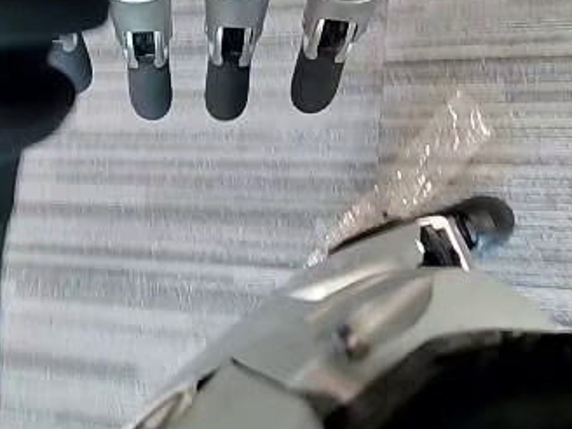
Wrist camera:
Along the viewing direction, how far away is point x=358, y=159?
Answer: Approx. 58.9 cm.
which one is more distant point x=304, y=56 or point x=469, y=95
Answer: Point x=469, y=95.
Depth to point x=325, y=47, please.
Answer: Approx. 16.1 cm.
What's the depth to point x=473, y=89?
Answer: Approx. 58.4 cm.
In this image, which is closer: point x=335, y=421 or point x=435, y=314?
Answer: Point x=335, y=421.
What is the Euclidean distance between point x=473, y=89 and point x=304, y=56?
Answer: Approx. 46.0 cm.
